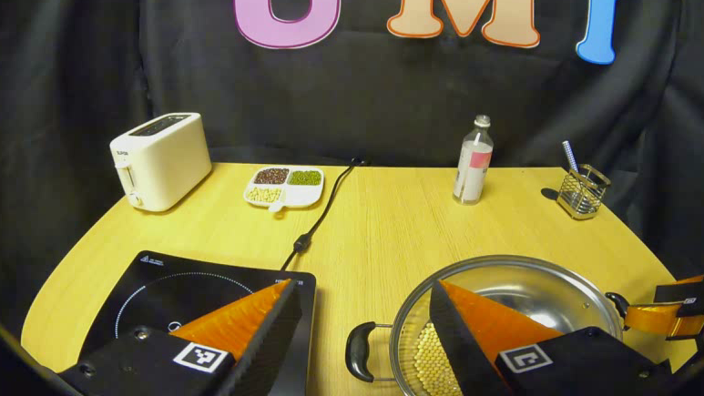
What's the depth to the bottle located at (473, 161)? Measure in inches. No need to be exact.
19 in.

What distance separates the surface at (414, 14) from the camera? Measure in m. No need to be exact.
0.46 m.

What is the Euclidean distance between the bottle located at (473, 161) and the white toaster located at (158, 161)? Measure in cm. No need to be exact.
58 cm.

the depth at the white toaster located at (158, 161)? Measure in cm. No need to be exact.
45 cm.

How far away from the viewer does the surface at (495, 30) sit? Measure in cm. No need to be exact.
45 cm.

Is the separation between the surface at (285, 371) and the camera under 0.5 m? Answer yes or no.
Yes.

